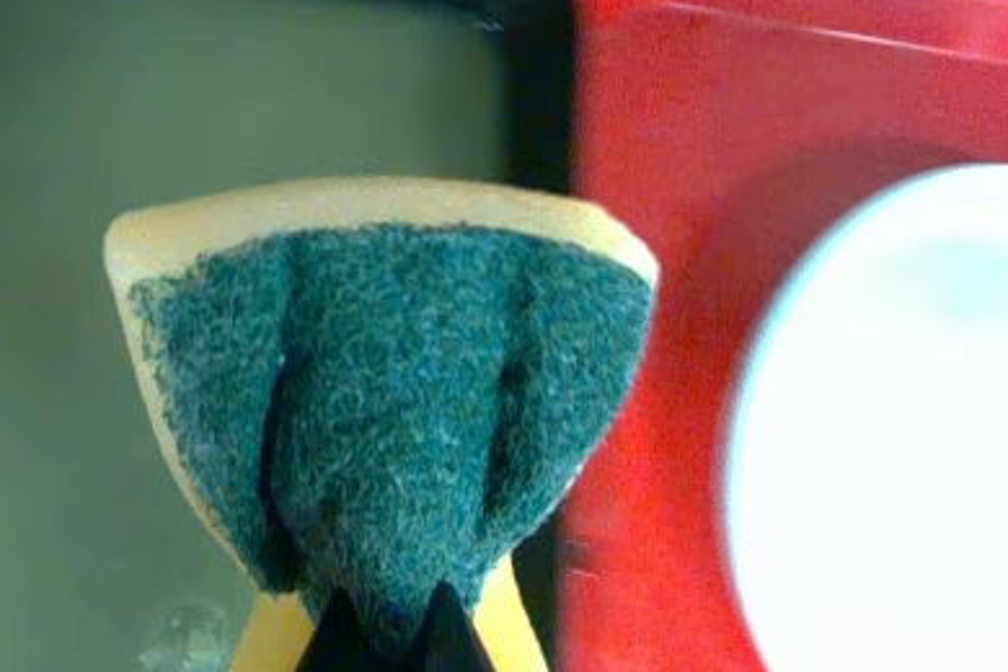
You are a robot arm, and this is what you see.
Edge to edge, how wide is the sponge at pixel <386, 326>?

Around 0.051 meters

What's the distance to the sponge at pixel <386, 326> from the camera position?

Around 0.085 meters

